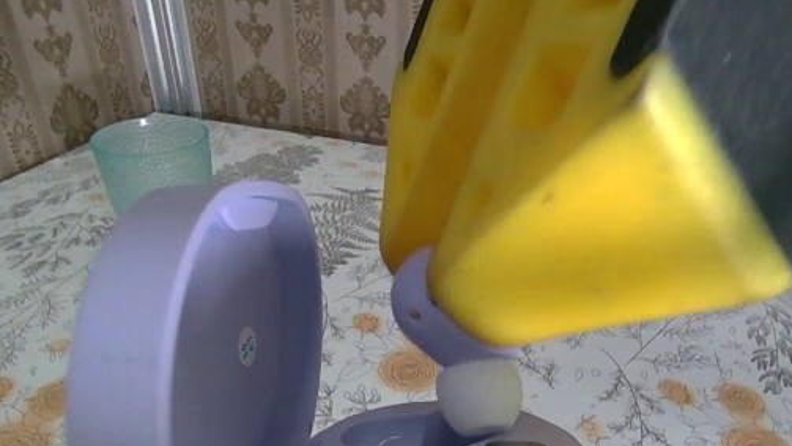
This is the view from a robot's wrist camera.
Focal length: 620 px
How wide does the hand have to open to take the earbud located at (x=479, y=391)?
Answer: About 1.2cm.
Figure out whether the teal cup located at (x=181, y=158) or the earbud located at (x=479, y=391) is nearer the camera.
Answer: The earbud is nearer.
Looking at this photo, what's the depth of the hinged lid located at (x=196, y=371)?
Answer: It's about 6.7cm away.
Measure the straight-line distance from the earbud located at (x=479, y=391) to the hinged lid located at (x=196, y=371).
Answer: It comes to 3.7cm.
